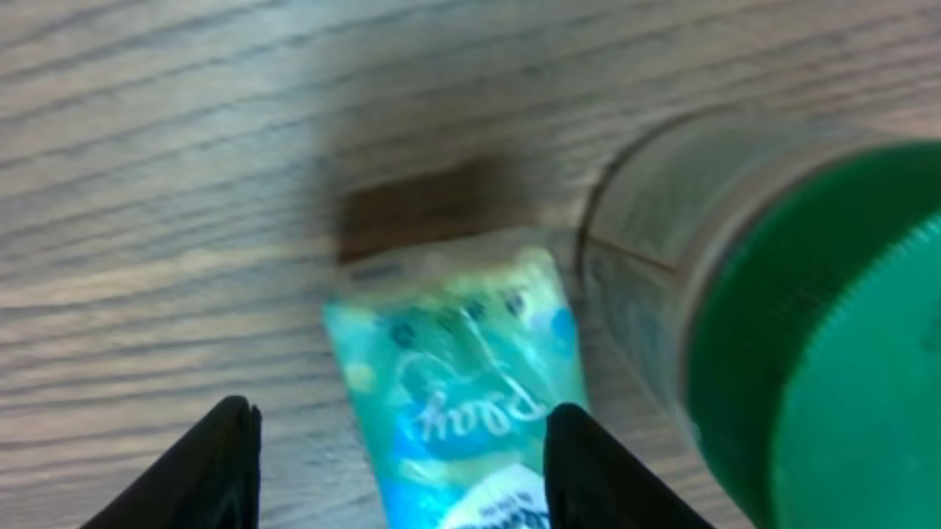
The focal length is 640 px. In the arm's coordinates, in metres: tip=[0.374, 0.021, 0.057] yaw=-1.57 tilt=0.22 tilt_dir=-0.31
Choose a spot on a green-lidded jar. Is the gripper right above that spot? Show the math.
Green-lidded jar: at (857, 322)
Spot straight below the gripper: (412, 374)
Gap right in the picture ≈ 0.051 m
Gap up in the picture ≈ 0.025 m
Picture right, in the arm's axes = (cos(yaw), sin(yaw)) = (cos(-1.57), sin(-1.57)) = (0.001, -1.000)
Picture up, in the arm's axes = (-sin(yaw), cos(yaw)) = (1.000, 0.001)
Move = gap right × picture right + gap up × picture up = 0.051 × (0.001, -1.000) + 0.025 × (1.000, 0.001) = (0.025, -0.051) m
New position = tip + move = (0.374, 0.021) + (0.025, -0.051) = (0.399, -0.030) m
Length of the move = √(0.025² + (-0.051)²) = 0.057 m
Lined up (within 0.02 m)? 0.057 ≥ 0.02, so no
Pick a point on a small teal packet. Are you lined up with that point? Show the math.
Small teal packet: at (455, 381)
Spot straight below the gripper: (412, 374)
Gap right in the picture ≈ 0.008 m
Gap up in the picture ≈ -0.001 m
Picture right, in the arm's axes = (cos(yaw), sin(yaw)) = (cos(-1.57), sin(-1.57)) = (0.001, -1.000)
Picture up, in the arm's axes = (-sin(yaw), cos(yaw)) = (1.000, 0.001)
Move = gap right × picture right + gap up × picture up = 0.008 × (0.001, -1.000) + (-0.001) × (1.000, 0.001) = (-0.001, -0.008) m
New position = tip + move = (0.374, 0.021) + (-0.001, -0.008) = (0.373, 0.013) m
Length of the move = √((-0.001)² + (-0.008)²) = 0.008 m
Lined up (within 0.02 m)? 0.008 < 0.02, so yes
